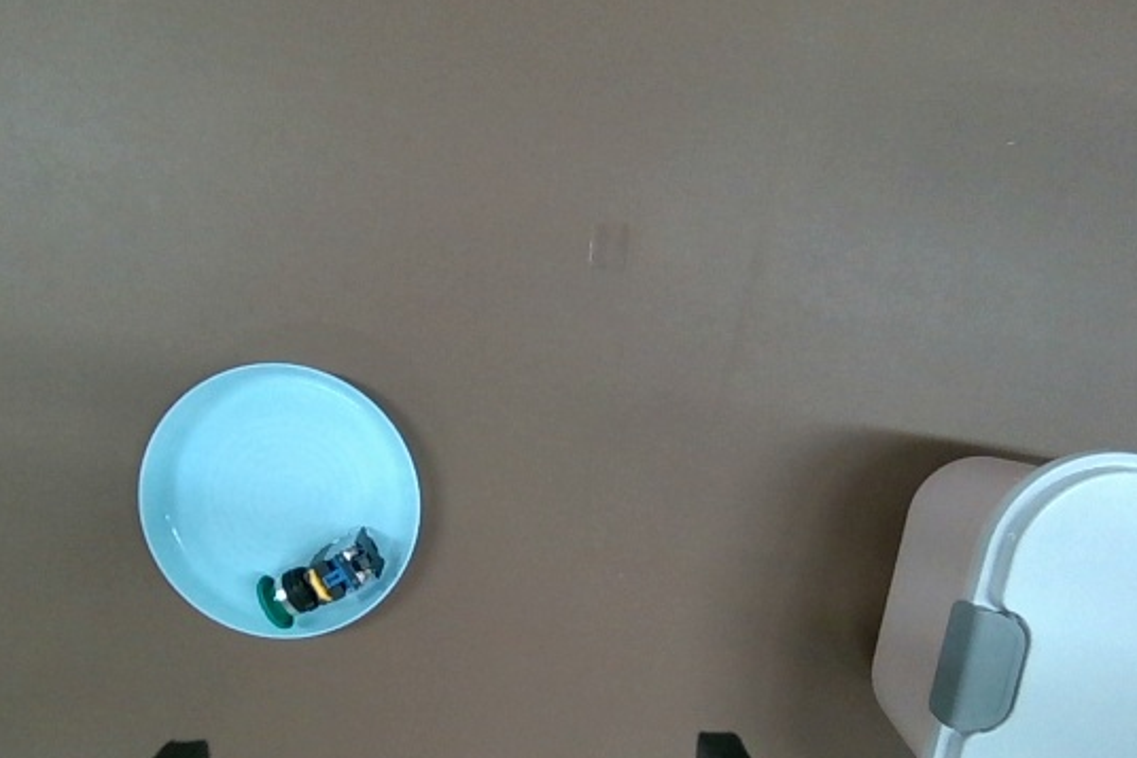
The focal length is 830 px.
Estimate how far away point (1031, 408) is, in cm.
54.9
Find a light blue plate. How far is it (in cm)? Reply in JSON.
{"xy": [272, 459], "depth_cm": 55.3}
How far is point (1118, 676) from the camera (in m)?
0.411
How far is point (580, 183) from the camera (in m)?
0.528
